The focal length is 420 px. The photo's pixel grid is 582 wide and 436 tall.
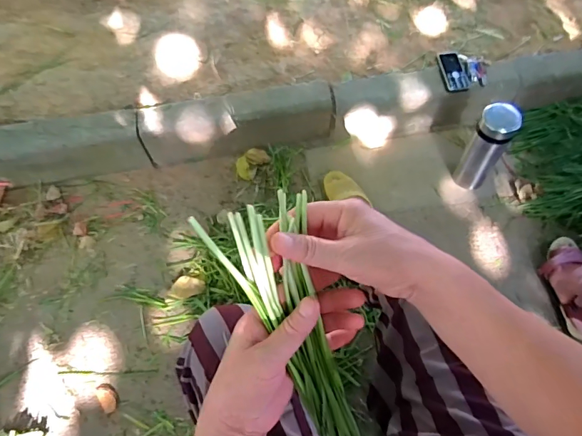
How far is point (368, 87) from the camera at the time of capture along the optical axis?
1.096 metres

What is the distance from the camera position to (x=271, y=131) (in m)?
1.120

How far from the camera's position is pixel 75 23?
1.317 m

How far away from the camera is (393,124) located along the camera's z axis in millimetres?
1165

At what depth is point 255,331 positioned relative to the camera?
0.344 meters

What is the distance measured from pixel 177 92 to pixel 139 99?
0.105 m

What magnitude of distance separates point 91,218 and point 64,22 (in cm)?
67.4

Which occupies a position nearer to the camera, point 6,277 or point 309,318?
point 309,318

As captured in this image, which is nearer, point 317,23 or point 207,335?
point 207,335

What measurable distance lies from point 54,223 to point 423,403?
973 mm

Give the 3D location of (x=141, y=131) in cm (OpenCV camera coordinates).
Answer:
(-37.4, -21.6, 105.0)

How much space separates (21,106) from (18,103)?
18 mm

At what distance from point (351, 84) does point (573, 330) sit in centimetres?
78.2

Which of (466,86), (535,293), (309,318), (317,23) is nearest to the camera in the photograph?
(309,318)

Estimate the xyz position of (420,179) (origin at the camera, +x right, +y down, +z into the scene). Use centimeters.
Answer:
(34.9, -10.3, 112.1)

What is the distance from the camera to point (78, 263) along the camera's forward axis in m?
1.028

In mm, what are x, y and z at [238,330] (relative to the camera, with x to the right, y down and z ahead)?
(-44, 94, 345)

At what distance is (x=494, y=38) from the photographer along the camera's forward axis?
1.275 m

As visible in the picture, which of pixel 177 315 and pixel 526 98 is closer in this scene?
pixel 177 315

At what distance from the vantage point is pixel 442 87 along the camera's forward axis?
109.8 cm

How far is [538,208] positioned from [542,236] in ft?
0.272

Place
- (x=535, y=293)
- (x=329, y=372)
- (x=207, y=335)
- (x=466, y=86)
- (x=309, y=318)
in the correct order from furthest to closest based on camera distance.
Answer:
(x=466, y=86) → (x=535, y=293) → (x=207, y=335) → (x=329, y=372) → (x=309, y=318)

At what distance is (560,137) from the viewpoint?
45.61 inches
